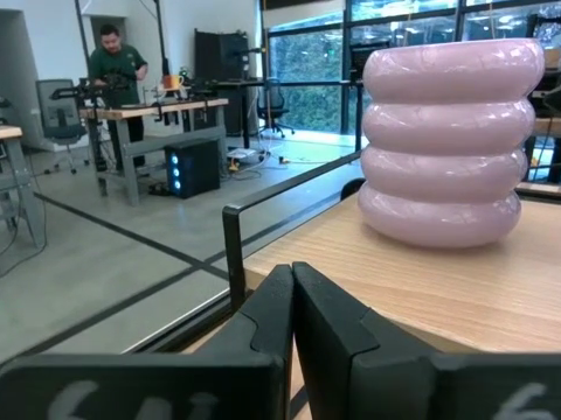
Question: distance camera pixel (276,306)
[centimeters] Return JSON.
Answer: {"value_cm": 7.7}

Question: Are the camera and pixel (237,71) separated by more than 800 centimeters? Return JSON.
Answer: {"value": false}

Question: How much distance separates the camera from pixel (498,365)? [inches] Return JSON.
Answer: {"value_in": 1.4}

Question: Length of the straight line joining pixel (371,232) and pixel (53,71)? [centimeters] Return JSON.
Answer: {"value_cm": 508.3}

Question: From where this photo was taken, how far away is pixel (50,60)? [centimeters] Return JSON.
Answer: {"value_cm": 418.6}

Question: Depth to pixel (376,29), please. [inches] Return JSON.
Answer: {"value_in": 170.3}

